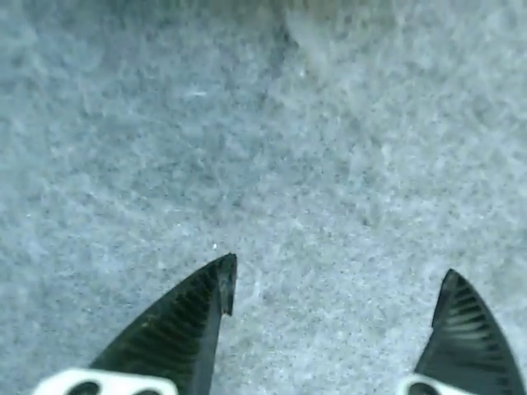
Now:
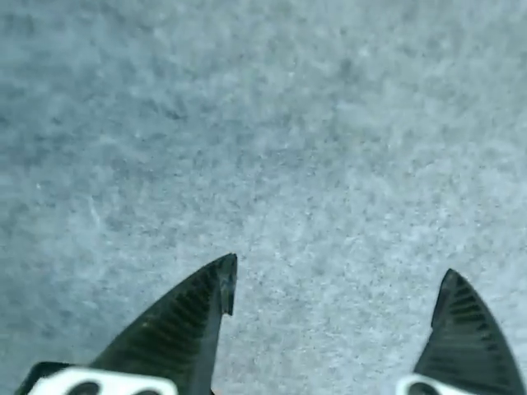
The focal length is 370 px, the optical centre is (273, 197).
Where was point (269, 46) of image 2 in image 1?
[473, 189]
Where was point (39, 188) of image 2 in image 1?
[218, 250]
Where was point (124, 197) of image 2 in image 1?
[289, 280]
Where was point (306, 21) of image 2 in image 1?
[513, 179]
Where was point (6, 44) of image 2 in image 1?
[246, 117]
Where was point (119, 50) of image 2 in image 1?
[343, 154]
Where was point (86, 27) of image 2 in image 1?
[322, 127]
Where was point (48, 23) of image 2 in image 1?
[291, 113]
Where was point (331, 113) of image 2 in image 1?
[502, 261]
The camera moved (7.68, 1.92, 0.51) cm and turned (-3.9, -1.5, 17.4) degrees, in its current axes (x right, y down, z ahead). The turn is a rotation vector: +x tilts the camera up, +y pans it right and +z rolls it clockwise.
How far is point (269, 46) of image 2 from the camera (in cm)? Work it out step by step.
Match in image 1: (473, 189)
Lens distortion: small
With the camera's turn undone = (473, 189) rotated by (3.9, 1.5, -17.4) degrees = (472, 101)
Shift in x = 472 - 269 = 203 px
Pixels from centre = 472 - 273 = 199 px
Depth = (focal length * move right - pixels from centre * move ahead) / shift = (370 * 7.68 - 199 * 0.51) / 203 = (2841.6 - 101.49) / 203 = 2740.11 / 203 = 13.5 cm
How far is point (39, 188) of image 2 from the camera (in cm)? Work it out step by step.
Match in image 1: (218, 250)
Lens distortion: small
With the camera's turn undone = (218, 250) rotated by (3.9, 1.5, -17.4) degrees = (243, 237)
Shift in x = 243 - 39 = 204 px
Pixels from centre = 243 - 273 = -30 px
Depth = (focal length * move right - pixels from centre * move ahead) / shift = (370 * 7.68 - (-30) * 0.51) / 204 = (2841.6 - (-15.3)) / 204 = 2856.9 / 204 = 14.0 cm
